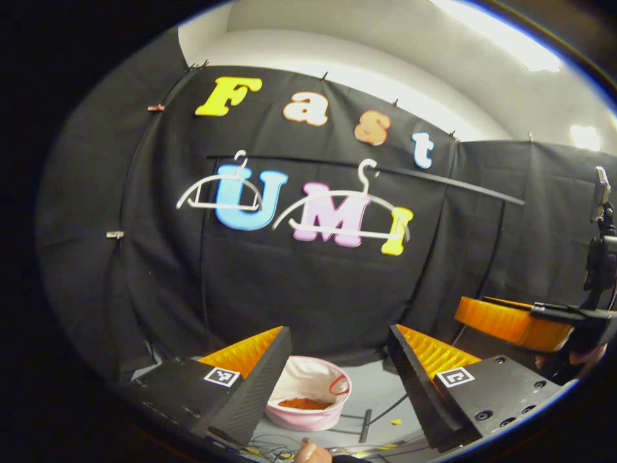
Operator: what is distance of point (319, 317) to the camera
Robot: about 106.2 centimeters
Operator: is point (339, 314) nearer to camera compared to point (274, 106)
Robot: no
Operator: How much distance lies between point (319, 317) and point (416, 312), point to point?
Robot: about 65.4 centimeters
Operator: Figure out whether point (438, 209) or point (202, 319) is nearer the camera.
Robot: point (202, 319)
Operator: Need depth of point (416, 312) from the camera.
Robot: about 112.9 centimeters
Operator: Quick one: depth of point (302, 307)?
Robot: about 102.8 centimeters
